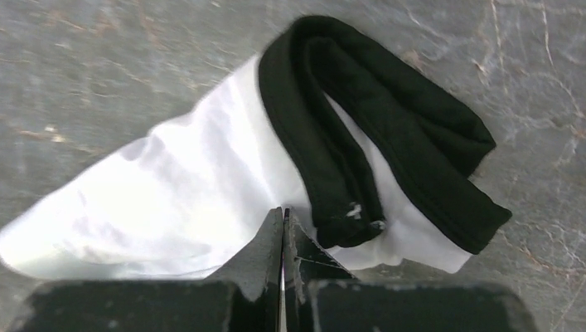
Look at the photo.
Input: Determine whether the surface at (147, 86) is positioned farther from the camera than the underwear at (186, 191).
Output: Yes
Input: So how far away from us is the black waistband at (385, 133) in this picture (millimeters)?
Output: 143 millimeters
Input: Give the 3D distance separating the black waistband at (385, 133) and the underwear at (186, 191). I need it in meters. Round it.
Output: 0.09 meters
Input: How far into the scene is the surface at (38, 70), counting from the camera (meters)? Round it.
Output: 0.20 meters
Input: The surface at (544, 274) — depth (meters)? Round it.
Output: 0.15 meters
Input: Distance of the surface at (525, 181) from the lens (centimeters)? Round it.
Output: 15 centimeters
